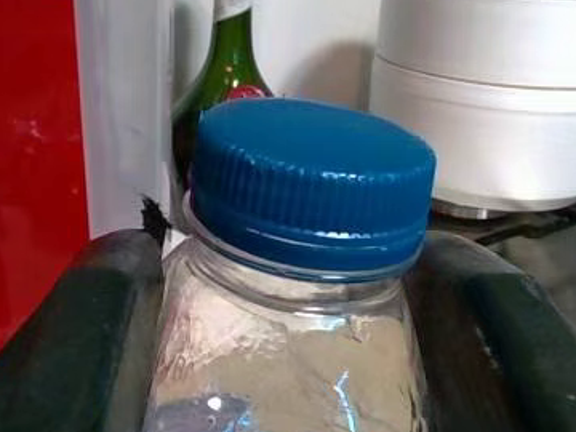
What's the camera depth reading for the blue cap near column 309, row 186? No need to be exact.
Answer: 3 in.
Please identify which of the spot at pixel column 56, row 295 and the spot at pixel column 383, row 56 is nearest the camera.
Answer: The spot at pixel column 56, row 295.
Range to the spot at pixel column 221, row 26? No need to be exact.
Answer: 18 in.
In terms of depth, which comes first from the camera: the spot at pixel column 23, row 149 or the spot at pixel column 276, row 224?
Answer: The spot at pixel column 276, row 224.
